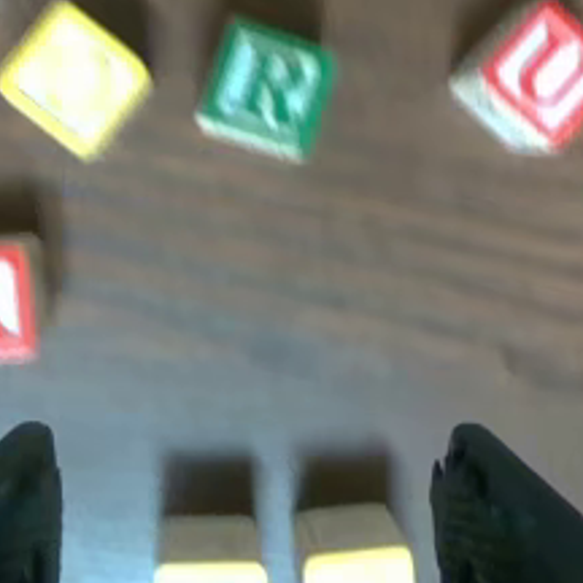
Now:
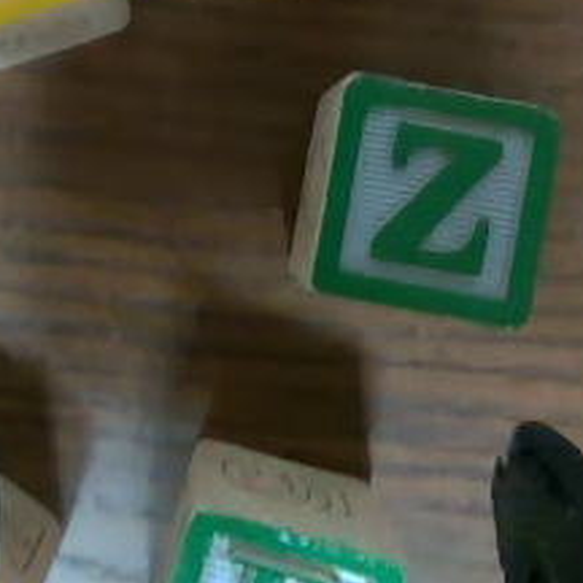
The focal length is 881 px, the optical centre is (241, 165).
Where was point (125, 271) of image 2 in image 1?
out of view
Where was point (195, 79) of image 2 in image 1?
out of view
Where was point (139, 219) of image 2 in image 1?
out of view
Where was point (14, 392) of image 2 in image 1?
[127, 5]
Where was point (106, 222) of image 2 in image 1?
out of view
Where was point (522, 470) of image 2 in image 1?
on the gripper
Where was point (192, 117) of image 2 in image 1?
out of view
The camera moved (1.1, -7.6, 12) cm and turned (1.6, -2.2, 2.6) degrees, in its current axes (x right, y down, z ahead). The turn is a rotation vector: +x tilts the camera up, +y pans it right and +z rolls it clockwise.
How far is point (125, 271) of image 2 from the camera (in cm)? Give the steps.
Same point in image 1: out of view, so can't triangulate
Depth by eye ~ 14.3 cm
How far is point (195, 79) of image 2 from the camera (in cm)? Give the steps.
Same point in image 1: out of view, so can't triangulate
Depth by eye ~ 14.4 cm
